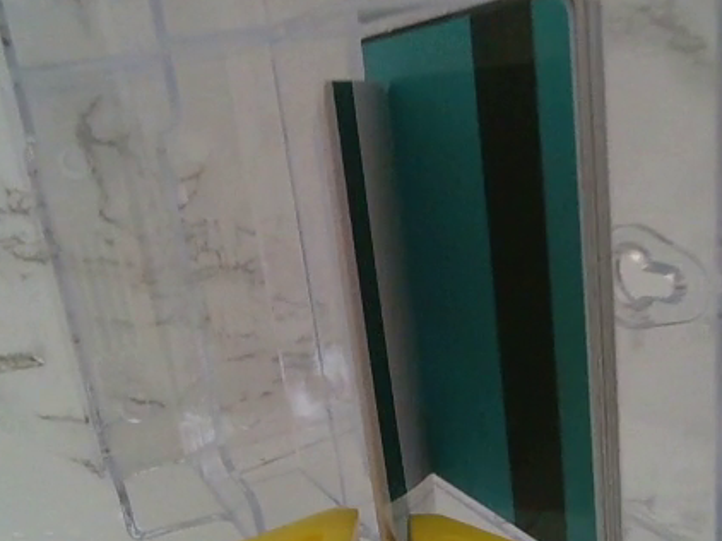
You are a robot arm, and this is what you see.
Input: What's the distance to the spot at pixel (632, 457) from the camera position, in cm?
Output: Its depth is about 23.5cm.
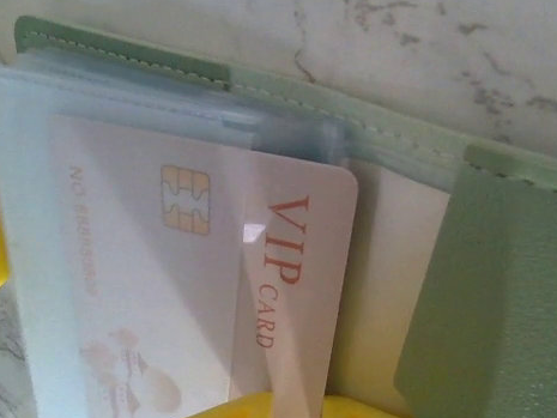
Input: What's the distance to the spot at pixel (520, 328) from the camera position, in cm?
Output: Its depth is about 6.3cm.
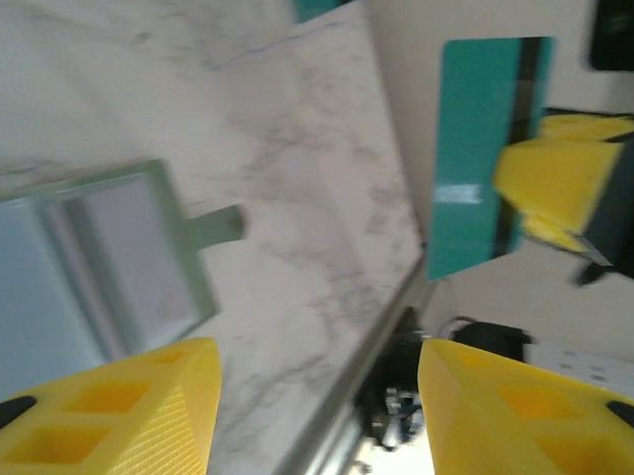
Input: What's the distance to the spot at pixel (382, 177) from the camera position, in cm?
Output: Its depth is about 55.0cm.
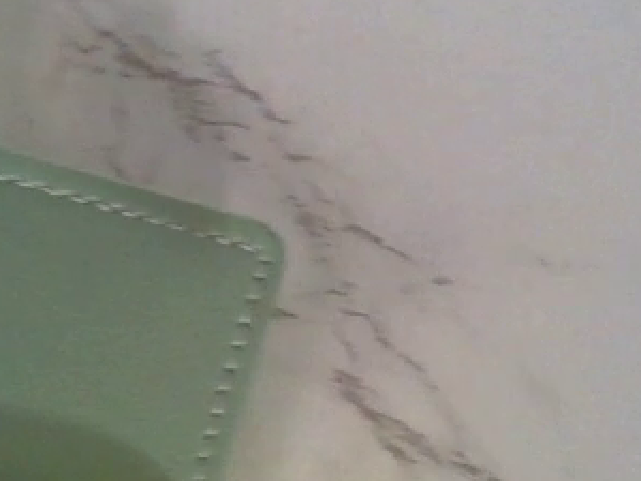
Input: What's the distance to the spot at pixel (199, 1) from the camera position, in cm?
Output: Its depth is about 11.9cm.
